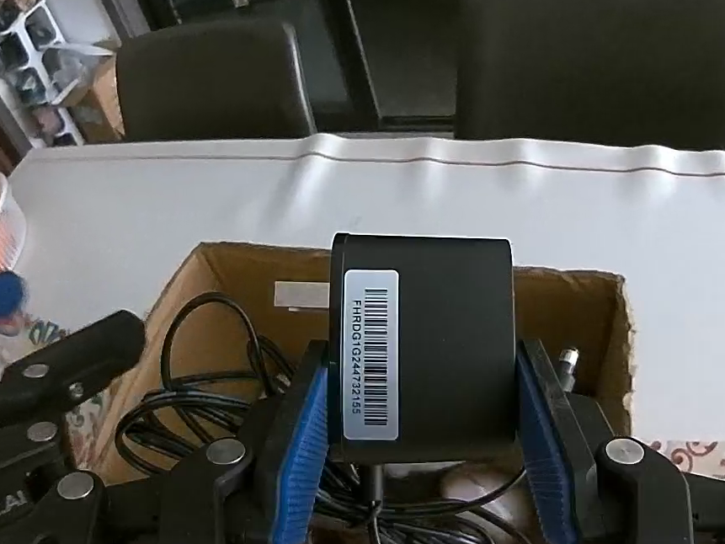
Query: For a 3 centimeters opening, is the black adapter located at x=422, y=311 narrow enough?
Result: no
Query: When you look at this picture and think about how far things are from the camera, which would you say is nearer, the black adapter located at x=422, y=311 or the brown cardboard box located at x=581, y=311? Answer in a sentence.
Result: Between the black adapter located at x=422, y=311 and the brown cardboard box located at x=581, y=311, the lens is nearest to the black adapter.
